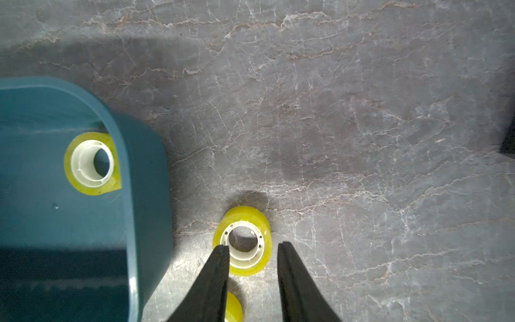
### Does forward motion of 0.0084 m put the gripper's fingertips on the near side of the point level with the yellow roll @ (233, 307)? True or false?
True.

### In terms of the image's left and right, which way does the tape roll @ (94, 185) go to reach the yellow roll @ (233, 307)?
right

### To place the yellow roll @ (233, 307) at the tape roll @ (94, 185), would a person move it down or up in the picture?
up

